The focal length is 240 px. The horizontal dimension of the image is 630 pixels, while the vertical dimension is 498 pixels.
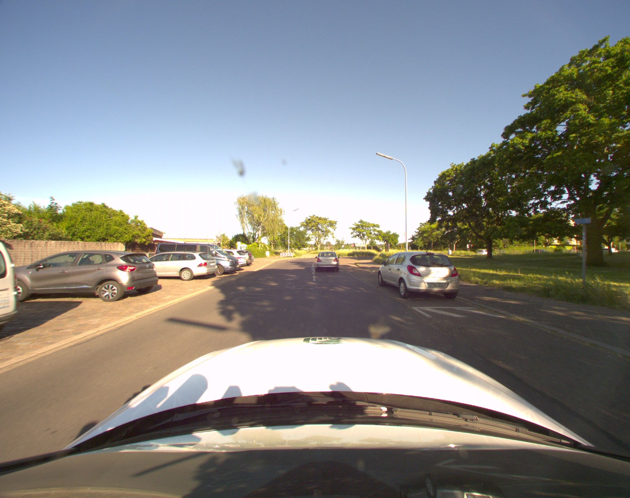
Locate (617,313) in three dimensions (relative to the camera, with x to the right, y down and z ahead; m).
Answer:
(6.61, 1.45, 5.23)

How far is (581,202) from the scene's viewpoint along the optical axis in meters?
16.9

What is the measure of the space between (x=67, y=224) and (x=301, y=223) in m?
62.7

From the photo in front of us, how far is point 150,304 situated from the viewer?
6.89 m

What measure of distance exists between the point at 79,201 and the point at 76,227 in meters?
2.37

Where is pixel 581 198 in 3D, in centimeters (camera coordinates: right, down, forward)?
(2095, -385, 1883)

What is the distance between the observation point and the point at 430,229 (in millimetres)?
70258

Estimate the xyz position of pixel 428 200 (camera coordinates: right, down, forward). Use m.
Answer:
(14.72, -6.28, 31.80)

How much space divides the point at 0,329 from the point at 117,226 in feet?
40.9

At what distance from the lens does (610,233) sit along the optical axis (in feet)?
58.7

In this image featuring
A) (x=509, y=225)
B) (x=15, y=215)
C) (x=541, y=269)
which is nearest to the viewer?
(x=15, y=215)

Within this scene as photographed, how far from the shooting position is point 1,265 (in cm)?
407

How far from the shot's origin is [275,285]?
10.2 meters

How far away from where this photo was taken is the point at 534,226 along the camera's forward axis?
60.5 feet

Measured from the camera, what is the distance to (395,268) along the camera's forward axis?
8133mm

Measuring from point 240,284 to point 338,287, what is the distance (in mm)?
4583

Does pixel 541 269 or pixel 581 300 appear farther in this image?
pixel 541 269

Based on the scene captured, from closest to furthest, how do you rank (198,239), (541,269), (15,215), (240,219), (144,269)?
1. (144,269)
2. (15,215)
3. (541,269)
4. (198,239)
5. (240,219)

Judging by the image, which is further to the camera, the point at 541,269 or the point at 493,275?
the point at 541,269

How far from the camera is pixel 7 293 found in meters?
4.17

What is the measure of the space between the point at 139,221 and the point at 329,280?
13738 millimetres

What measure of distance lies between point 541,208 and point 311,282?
24.0 metres

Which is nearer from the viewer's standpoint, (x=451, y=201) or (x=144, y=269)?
(x=144, y=269)
